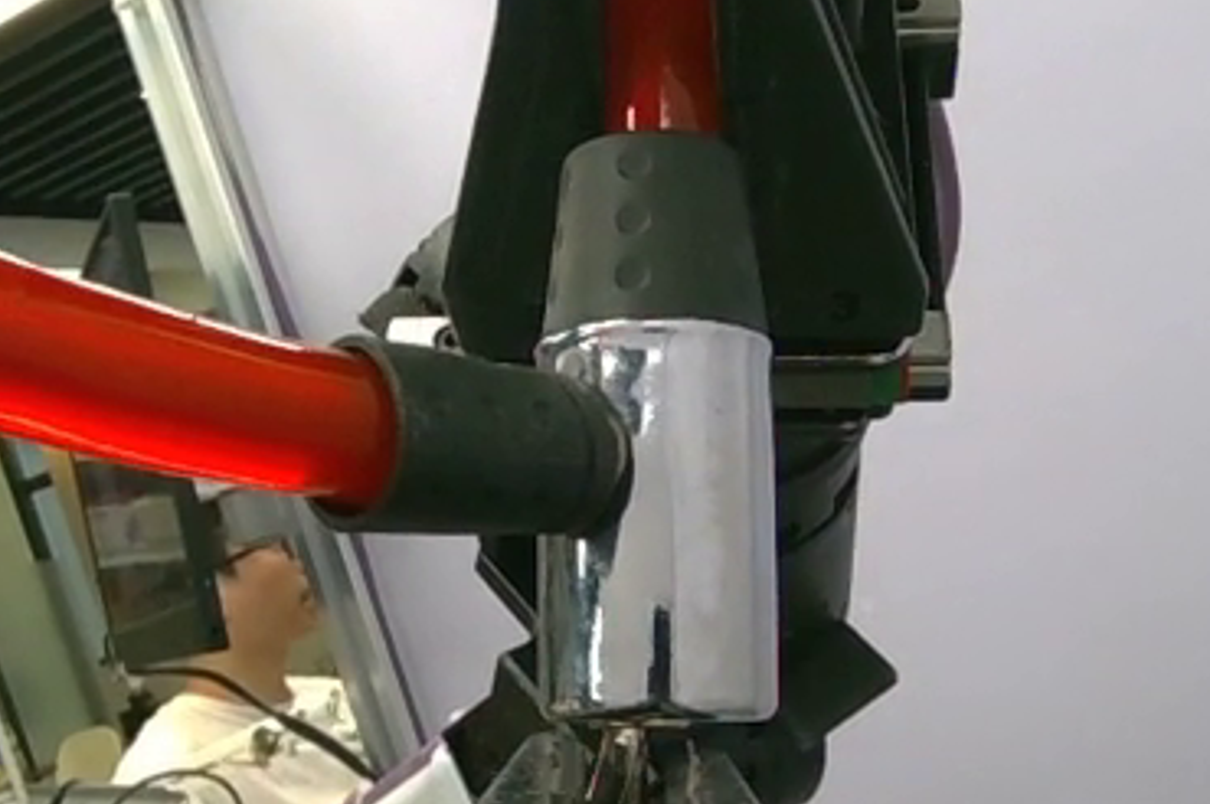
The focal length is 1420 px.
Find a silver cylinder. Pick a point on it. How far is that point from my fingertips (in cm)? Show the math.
Where the fingertips would meet: at (622, 766), depth: about 14.9 cm
Silver cylinder: at (658, 586), depth: about 13.3 cm
Forward = object depth - fingertip depth = 13.3 - 14.9 = -1.6 cm
Right of the fingertips: about 0.4 cm
Down from the fingertips: about -1.9 cm
Total distance = sqrt(forward^2 + right^2 + down^2) = sqrt((-1.6)^2 + 0.4^2 + (-1.9)^2) = 2.5 cm
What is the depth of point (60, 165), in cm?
415.9
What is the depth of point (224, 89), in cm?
73.9
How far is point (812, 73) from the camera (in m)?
0.150
